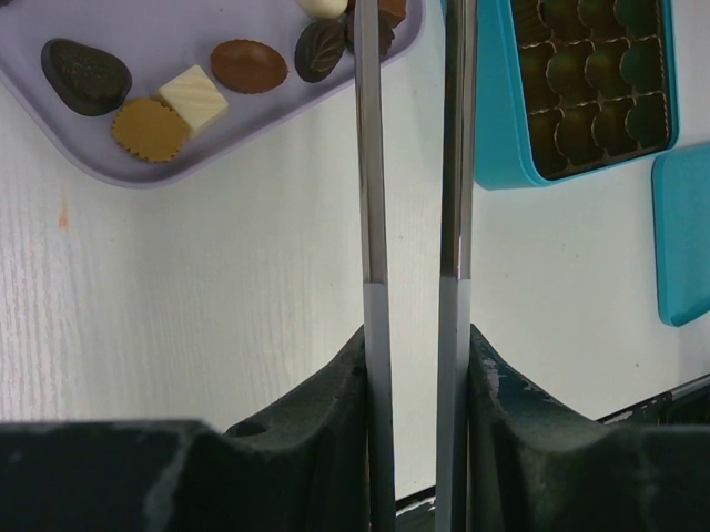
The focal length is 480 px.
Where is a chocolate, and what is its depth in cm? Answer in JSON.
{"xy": [249, 65], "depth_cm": 23.7}
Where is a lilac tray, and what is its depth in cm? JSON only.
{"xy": [160, 33], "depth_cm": 23.0}
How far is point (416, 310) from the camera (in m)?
0.333
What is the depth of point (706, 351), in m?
0.575
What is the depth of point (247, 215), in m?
0.263
